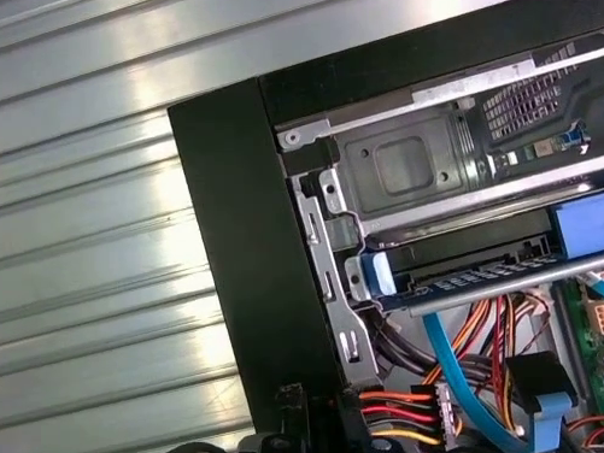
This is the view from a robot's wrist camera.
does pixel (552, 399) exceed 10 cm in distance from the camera Yes.
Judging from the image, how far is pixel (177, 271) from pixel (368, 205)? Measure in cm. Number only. 14.7
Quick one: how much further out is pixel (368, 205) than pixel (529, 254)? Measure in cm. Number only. 14.8
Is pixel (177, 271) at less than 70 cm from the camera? Yes.
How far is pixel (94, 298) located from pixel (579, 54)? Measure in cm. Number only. 33.2
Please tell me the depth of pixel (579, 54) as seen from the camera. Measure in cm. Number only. 17.6
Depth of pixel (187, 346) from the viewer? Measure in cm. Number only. 35.0
